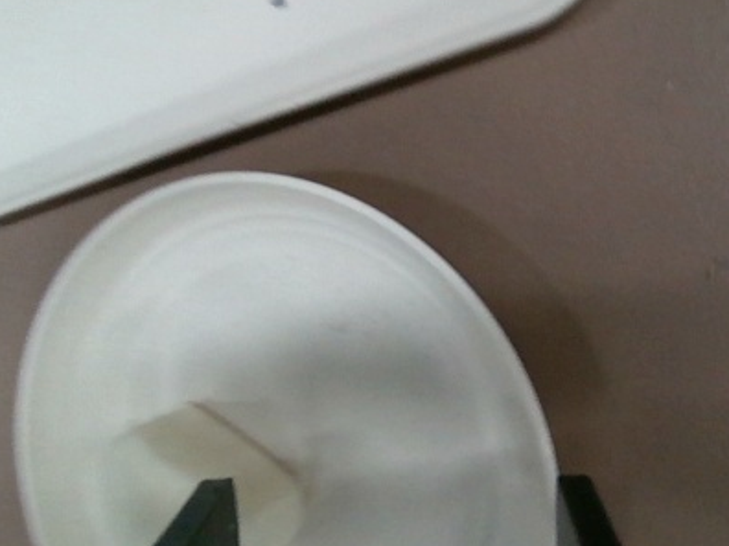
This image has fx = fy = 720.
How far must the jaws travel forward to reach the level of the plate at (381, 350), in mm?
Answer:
55
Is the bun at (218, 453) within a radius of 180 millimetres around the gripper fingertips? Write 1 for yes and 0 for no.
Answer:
1
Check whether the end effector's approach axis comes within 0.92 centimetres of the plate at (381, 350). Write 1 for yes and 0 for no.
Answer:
0
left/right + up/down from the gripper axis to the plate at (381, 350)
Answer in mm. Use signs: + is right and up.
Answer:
-7, 21
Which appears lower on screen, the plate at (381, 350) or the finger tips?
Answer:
the finger tips
